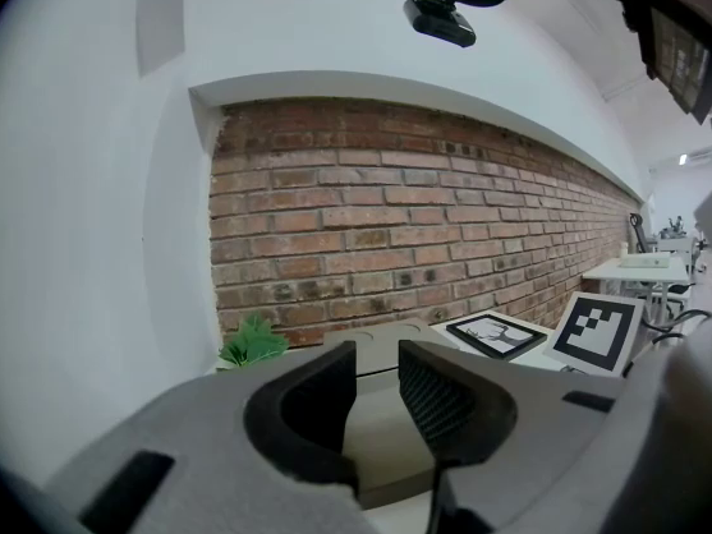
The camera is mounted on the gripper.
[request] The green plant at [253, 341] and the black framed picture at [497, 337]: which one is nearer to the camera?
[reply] the green plant
